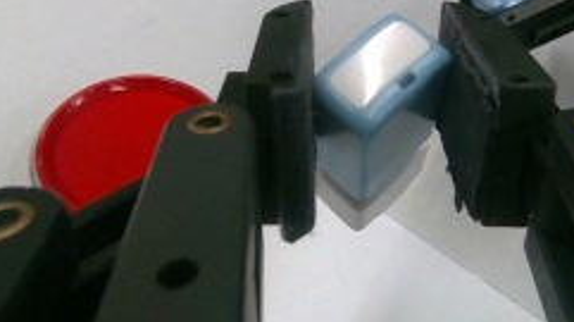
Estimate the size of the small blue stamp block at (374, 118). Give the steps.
Actual size ≈ 3.5 cm
Endpoints: (323, 170), (444, 48)
Size in pixels = √((444 − 323)² + (170 − 48)²) = 172 px
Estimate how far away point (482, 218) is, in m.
0.090
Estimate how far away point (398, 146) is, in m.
0.104
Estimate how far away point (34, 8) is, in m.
0.274
